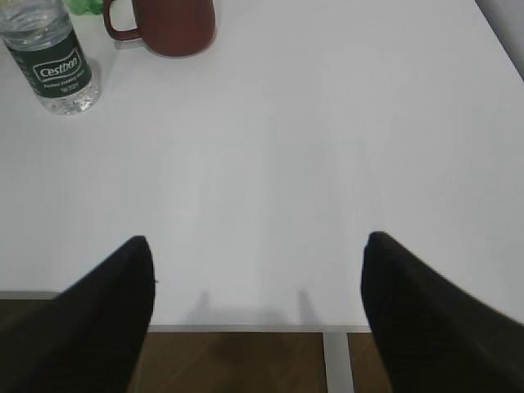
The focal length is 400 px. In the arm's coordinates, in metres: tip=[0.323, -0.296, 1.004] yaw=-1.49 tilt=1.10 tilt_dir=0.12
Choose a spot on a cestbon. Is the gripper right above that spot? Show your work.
Cestbon: at (51, 57)
Spot straight below the gripper: below the picture
Offset right in the picture ≈ -0.185 m
Offset up in the picture ≈ 0.256 m
Picture right, in the arm's axes = (cos(yaw), sin(yaw)) = (cos(-1.49), sin(-1.49)) = (0.081, -0.997)
Picture up, in the arm's axes = (-sin(yaw), cos(yaw)) = (0.997, 0.081)
Move = offset right · picture right + offset up · picture up = -0.185 · (0.081, -0.997) + 0.256 · (0.997, 0.081) = (0.240, 0.205) m
Target = tip + move = (0.323, -0.296) + (0.240, 0.205) = (0.563, -0.091) m
Distance to move = √(0.240² + 0.205²) = 0.316 m
Lined up (within 0.02 m)? 0.316 ≥ 0.02, so no
